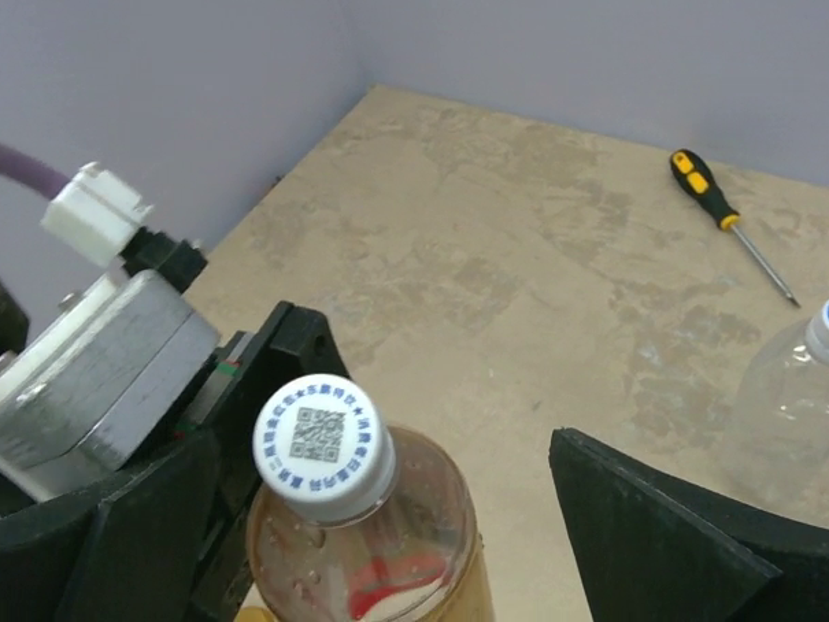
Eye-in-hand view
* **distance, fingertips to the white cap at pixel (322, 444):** 2.0 cm.
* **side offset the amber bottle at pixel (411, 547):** Right 0.7 cm.
